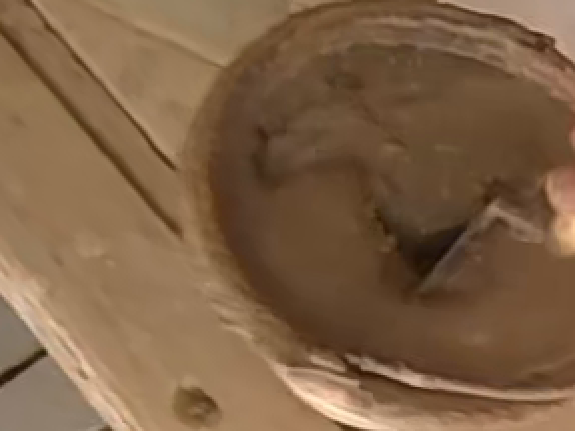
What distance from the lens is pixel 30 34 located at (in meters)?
0.87

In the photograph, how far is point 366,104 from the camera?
27.86 inches

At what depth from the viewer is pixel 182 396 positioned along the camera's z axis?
737mm

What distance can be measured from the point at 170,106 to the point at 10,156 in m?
0.11

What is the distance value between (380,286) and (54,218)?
25.5 cm

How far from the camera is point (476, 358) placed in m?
0.61

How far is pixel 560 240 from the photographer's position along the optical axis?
0.59 metres

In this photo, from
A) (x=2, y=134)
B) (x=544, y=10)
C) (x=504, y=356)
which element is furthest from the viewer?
(x=544, y=10)

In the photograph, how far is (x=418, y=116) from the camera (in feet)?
2.32

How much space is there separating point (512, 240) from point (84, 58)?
37.1cm

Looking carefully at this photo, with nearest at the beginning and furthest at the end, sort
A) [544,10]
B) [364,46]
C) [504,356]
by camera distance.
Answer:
[504,356] < [364,46] < [544,10]

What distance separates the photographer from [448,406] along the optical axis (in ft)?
1.90

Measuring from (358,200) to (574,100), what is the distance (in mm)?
140

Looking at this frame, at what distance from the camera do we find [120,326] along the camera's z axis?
753mm

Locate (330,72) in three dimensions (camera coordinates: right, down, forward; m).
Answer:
(0.025, -0.083, 0.710)

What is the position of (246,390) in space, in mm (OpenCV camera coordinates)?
(-25, 106, 746)

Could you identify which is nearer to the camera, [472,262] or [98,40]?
[472,262]

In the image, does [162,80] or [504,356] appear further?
[162,80]

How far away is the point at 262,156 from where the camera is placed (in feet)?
2.21

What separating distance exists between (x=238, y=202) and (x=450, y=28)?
165 millimetres

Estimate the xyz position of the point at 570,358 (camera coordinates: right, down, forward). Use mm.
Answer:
(143, 72, 616)

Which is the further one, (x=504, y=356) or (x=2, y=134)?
(x=2, y=134)

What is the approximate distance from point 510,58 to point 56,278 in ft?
1.01
